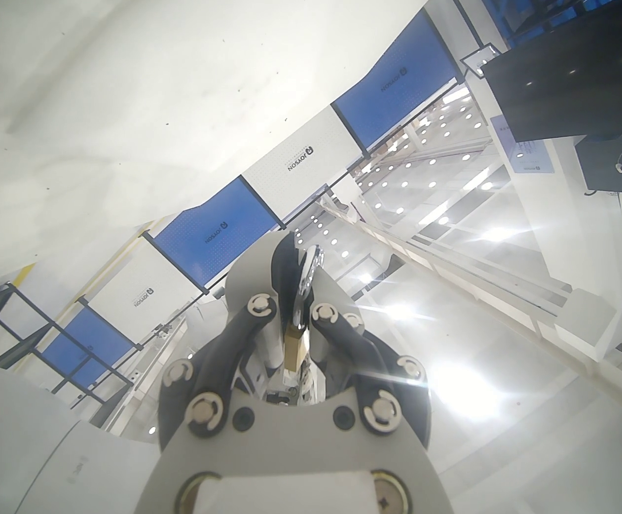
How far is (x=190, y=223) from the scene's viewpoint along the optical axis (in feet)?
10.274

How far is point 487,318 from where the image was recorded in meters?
4.877

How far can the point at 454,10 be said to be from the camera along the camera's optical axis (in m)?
2.298

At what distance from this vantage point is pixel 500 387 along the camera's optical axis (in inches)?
170.56

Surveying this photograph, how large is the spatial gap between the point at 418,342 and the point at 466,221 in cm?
286.6

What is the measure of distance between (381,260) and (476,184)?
2.808m

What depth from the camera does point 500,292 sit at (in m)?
4.365

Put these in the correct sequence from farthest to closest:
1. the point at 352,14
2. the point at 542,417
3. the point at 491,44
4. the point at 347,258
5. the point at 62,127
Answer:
the point at 347,258 > the point at 542,417 > the point at 491,44 > the point at 352,14 > the point at 62,127

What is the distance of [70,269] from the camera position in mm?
2237

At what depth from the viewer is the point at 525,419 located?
3.992m

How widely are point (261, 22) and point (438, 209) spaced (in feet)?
21.893

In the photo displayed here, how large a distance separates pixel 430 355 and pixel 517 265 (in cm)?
242.2

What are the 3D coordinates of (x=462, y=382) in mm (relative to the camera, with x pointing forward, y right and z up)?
(4636, 3014, -2501)

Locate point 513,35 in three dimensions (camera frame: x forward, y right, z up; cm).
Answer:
(179.7, 170.5, 185.5)

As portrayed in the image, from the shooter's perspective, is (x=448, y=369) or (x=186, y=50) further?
(x=448, y=369)

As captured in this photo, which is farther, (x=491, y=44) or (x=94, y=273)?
(x=94, y=273)

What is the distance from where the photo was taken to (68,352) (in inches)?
134.96

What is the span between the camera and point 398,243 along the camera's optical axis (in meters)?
6.097

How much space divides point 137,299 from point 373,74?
14.663 feet

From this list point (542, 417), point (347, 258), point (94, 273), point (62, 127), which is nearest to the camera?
point (62, 127)

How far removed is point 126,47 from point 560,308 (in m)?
5.727

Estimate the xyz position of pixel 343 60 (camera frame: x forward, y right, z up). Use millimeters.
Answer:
(344, 48, 293)
